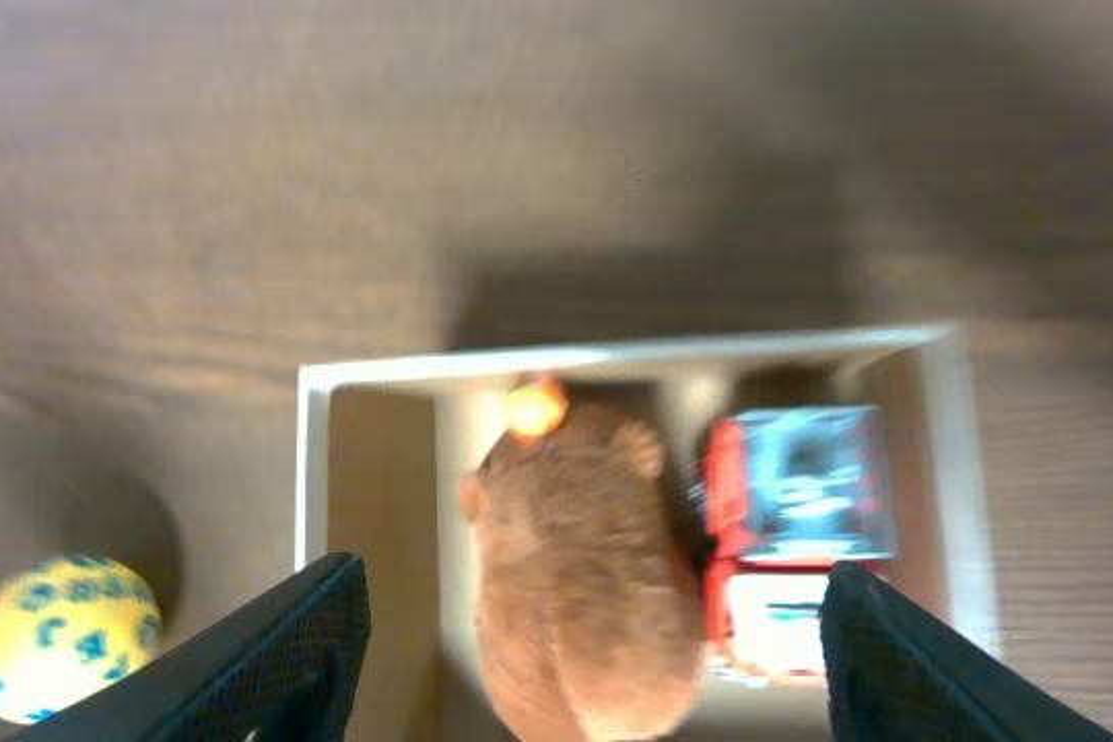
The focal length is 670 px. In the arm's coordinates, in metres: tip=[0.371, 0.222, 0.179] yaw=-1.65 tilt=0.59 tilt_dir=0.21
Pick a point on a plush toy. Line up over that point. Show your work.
Plush toy: at (588, 604)
Where the gripper would land: (661, 524)
Offset right in the image ≈ -0.021 m
Offset up in the image ≈ -0.024 m
Image right, in the arm's axes = (cos(yaw), sin(yaw)) = (cos(-1.65), sin(-1.65)) = (-0.079, -0.997)
Image up, in the arm's axes = (-sin(yaw), cos(yaw)) = (0.997, -0.079)
Move = offset right × image right + offset up × image up = -0.021 × (-0.079, -0.997) + (-0.024) × (0.997, -0.079) = (-0.022, 0.023) m
Goal = tip + move = (0.371, 0.222) + (-0.022, 0.023) = (0.349, 0.245) m
Distance to move = √((-0.022)² + 0.023²) = 0.032 m
Lined up already (within 0.02 m)? 0.032 ≥ 0.02, so no
